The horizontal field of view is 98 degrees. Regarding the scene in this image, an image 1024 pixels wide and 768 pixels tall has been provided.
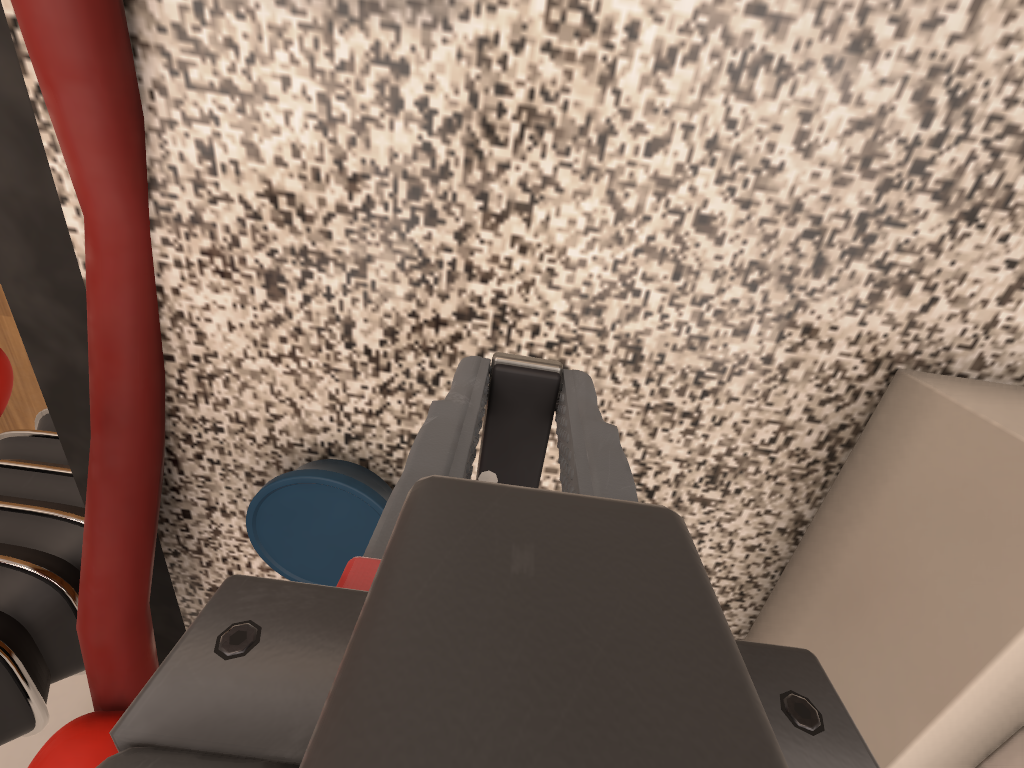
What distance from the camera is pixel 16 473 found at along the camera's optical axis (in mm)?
623

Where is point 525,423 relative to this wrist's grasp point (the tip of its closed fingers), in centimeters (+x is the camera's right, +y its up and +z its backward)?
(0.0, -1.4, 0.9)

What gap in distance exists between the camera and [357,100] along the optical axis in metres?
0.23

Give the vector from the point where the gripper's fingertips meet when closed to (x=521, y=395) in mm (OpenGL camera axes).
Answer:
(-1, -4, 13)

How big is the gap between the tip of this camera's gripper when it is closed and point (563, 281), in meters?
0.12

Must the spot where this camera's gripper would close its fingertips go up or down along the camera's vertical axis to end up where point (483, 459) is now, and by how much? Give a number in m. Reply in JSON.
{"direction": "down", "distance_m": 0.029}

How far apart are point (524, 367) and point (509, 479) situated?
0.05m

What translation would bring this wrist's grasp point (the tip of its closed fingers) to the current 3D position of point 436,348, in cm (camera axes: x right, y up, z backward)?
(-5.4, 2.3, -12.5)

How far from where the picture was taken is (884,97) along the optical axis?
0.729 feet

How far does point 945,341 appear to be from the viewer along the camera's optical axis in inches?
10.79

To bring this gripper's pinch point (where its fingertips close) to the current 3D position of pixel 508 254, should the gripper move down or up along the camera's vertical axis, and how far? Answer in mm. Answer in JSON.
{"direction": "up", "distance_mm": 77}

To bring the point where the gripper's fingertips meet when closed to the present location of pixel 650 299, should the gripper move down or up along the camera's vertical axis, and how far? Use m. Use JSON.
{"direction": "up", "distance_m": 0.051}

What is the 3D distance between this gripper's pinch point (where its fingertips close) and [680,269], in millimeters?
150

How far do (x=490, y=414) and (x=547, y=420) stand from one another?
0.02 meters

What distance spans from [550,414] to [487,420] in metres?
0.02

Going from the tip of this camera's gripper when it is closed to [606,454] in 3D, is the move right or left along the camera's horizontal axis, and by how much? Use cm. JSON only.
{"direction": "right", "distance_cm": 2.0}

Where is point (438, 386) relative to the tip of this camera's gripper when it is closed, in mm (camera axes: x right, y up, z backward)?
(-55, -2, -137)

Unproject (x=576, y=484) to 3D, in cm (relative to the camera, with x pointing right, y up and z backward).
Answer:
(1.5, -2.4, -10.6)

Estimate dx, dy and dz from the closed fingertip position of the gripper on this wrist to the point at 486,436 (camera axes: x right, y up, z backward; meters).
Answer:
(-0.014, -0.020, 0.005)

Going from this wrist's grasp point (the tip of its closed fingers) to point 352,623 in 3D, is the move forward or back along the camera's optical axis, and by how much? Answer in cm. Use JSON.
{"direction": "back", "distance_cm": 11.3}
